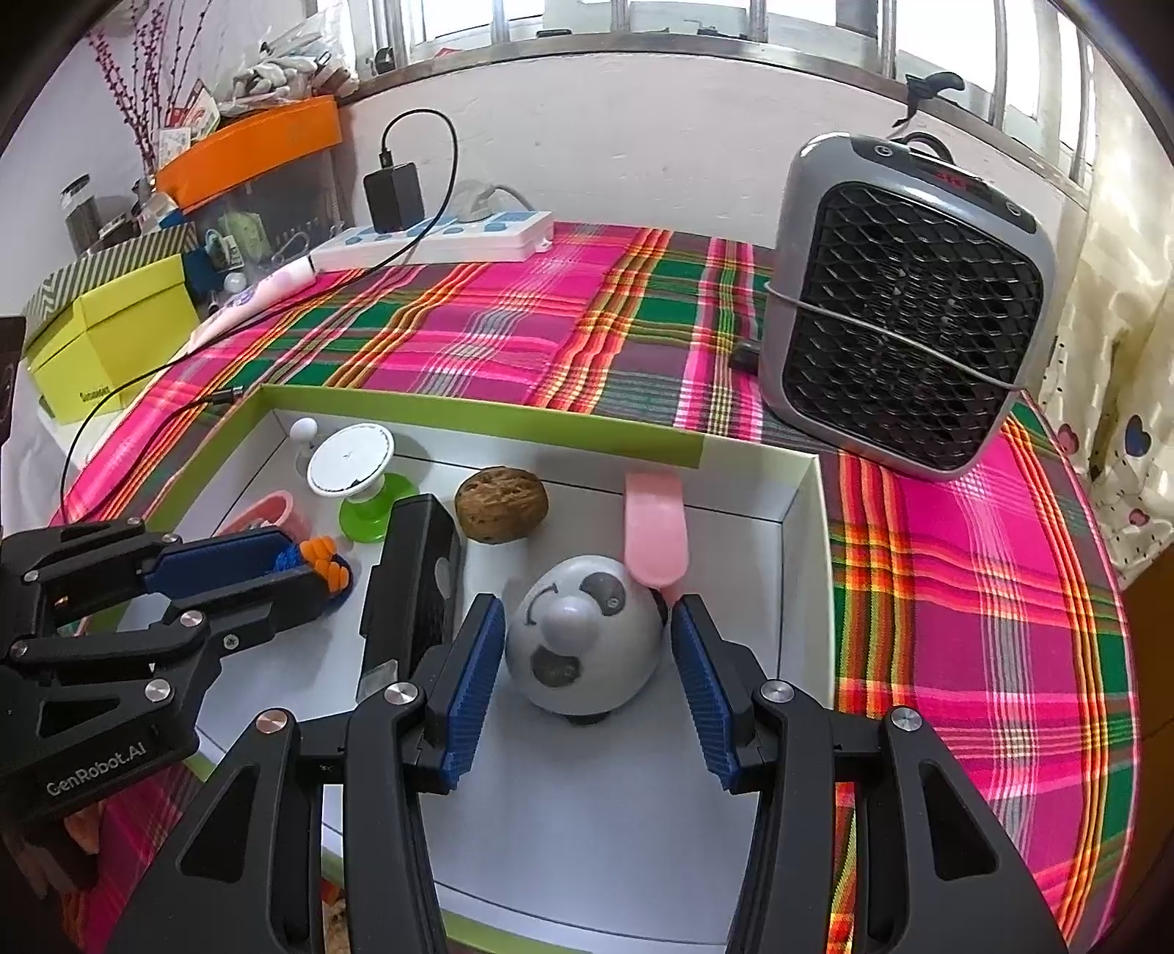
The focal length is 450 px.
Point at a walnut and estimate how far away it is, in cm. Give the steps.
Location: (503, 505)
Endpoints: (457, 518), (544, 489)
Apparent span = √((544 − 457)² + (518 − 489)²) = 92 px
Real span ≈ 2.9 cm
Depth = focal length × real span / apparent span = 450 × 2.9 / 92 = 14.2 cm
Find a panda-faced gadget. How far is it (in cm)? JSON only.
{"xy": [585, 641], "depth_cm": 10.3}
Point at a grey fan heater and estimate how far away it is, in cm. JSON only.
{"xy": [919, 273], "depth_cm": 10.8}
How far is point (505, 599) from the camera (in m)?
0.139
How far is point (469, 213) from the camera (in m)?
0.336
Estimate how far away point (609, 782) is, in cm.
10.2
